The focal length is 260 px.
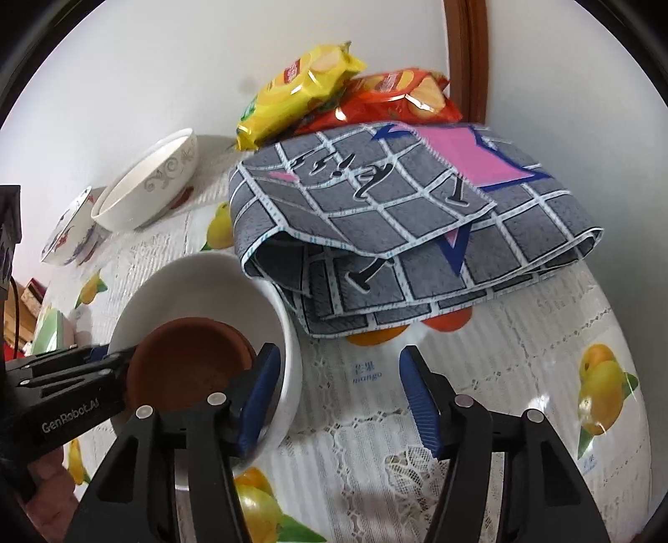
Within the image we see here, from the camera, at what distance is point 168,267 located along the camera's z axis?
12.8 cm

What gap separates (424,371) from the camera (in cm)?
9.0

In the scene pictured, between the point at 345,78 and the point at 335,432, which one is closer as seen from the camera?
the point at 335,432

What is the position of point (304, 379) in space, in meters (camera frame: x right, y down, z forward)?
(-0.021, 0.056, 0.144)

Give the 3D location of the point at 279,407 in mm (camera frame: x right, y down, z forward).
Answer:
(-21, 43, 82)

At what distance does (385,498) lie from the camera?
99mm

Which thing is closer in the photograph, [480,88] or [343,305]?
[343,305]

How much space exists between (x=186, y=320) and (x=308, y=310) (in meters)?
0.069

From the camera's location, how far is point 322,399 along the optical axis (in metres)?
0.136

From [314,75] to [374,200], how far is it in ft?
0.594

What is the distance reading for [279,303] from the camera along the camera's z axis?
4.07 inches

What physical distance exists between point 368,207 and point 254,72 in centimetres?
33.9

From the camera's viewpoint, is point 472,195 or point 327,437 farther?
point 472,195

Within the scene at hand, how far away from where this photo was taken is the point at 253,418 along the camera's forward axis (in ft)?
0.238

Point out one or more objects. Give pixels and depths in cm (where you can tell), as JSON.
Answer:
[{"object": "small blue-and-red patterned bowl", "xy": [71, 234]}, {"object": "plain white bowl", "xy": [201, 284], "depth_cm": 13.4}, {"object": "folded grey patterned cloth", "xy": [409, 234], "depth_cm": 14.3}, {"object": "brown clay saucer", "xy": [188, 364], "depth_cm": 11.9}]

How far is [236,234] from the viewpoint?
12.0 cm

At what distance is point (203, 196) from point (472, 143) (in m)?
0.305

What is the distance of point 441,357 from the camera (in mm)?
136
